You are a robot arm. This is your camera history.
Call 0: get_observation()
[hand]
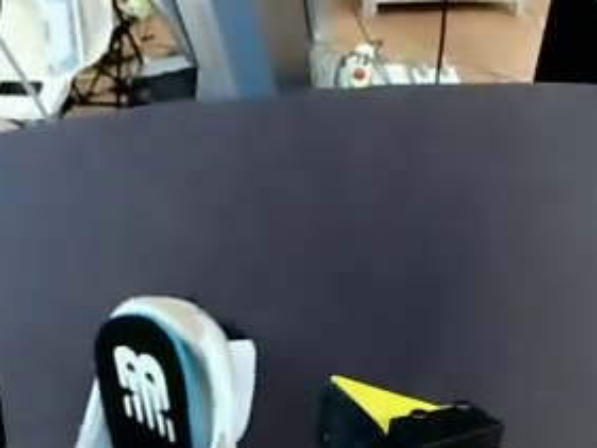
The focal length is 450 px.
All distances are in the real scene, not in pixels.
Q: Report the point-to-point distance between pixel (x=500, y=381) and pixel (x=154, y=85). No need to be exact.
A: 121 cm
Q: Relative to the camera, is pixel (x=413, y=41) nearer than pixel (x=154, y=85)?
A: nope
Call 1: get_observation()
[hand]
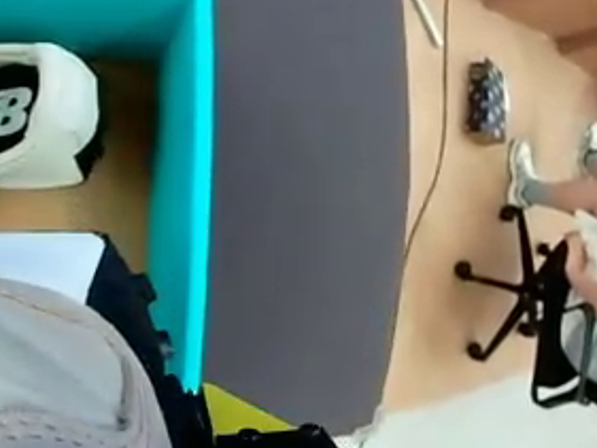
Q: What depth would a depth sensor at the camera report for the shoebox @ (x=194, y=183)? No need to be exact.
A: 19 cm
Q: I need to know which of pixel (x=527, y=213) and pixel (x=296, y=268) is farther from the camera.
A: pixel (x=527, y=213)
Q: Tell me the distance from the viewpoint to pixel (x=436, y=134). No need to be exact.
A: 143 cm
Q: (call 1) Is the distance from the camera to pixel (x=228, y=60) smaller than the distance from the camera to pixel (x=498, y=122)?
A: yep
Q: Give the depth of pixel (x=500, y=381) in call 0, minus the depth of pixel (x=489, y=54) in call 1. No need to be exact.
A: -123 cm
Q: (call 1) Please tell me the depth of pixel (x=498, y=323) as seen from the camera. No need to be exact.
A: 166 cm
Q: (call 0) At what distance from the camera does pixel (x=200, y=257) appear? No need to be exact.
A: 38 cm
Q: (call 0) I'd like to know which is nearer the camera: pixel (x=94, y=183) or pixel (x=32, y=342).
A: pixel (x=32, y=342)
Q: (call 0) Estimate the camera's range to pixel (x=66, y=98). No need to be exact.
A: 113 cm
